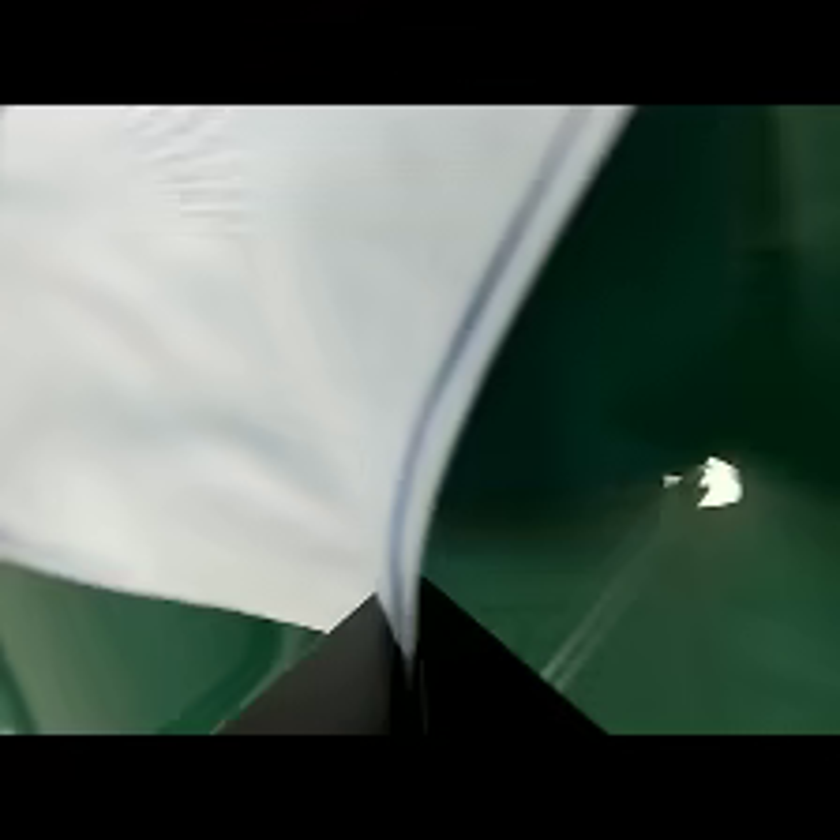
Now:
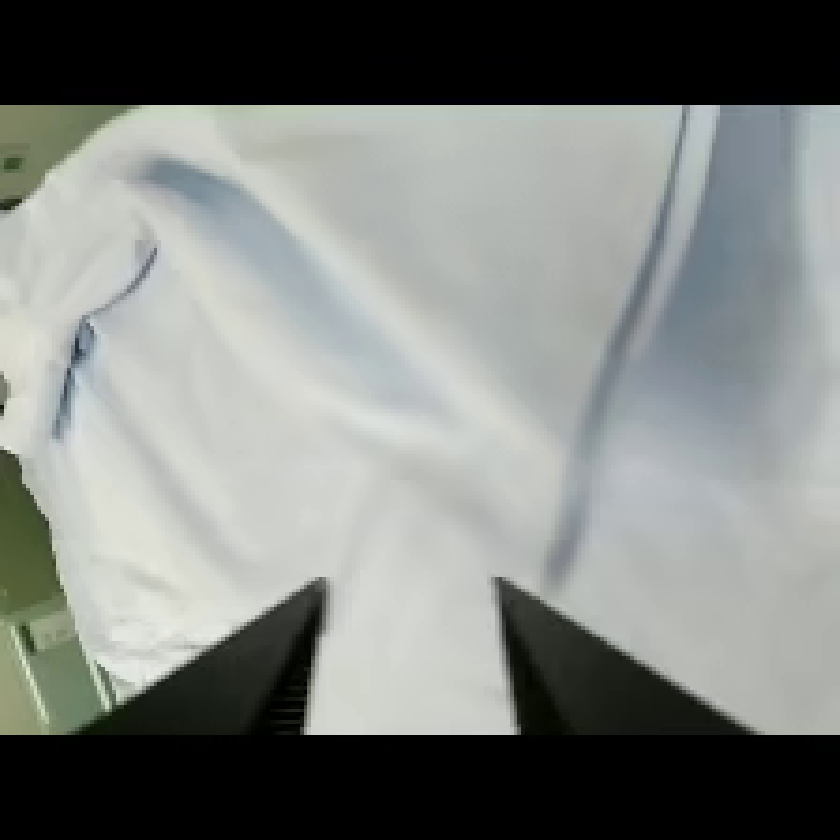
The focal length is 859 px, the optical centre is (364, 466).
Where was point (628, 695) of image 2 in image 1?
on the gripper
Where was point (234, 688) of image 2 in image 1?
on the gripper
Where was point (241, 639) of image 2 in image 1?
on the gripper
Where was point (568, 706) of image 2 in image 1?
on the gripper
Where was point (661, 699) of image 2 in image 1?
on the gripper
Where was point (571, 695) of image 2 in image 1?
on the gripper
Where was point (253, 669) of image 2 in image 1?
on the gripper
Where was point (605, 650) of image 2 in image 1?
on the gripper
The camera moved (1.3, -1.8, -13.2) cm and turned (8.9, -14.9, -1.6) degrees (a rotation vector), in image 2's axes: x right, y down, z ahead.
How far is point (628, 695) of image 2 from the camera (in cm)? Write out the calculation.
In image 1: it moves with the camera, so can't triangulate
Depth by eye ≈ 11.4 cm
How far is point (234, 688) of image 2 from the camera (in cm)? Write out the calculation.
In image 1: it moves with the camera, so can't triangulate
Depth by eye ≈ 11.8 cm
